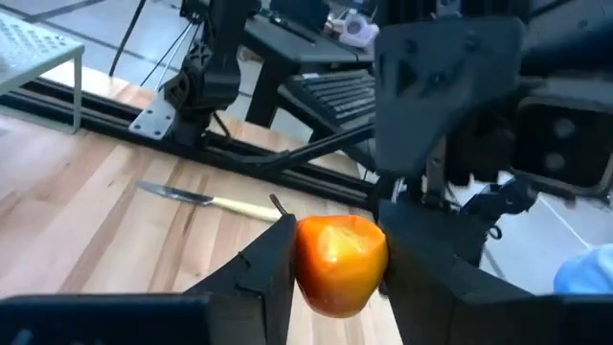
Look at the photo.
What distance is there between the surface at [245, 131] and the surface at [33, 218]? In millimetres, please. Digits only. Answer: 370
What distance separates the surface at [238, 154] from the camera? In millimetres, please. Digits only. Answer: 543
How far is the surface at [238, 154] away from the surface at [200, 185]? In millimetres, please. Digits only. Answer: 99
how about the surface at [200, 185], is it farther than 900 millimetres from the camera
Reply YES or NO. Answer: NO
What distance is there between the surface at [415, 313] and the surface at [523, 222]? In millimetres, please. Digits only. Answer: 3522
nearer the camera? the surface at [443, 280] or the surface at [33, 218] Answer: surface at [443, 280]
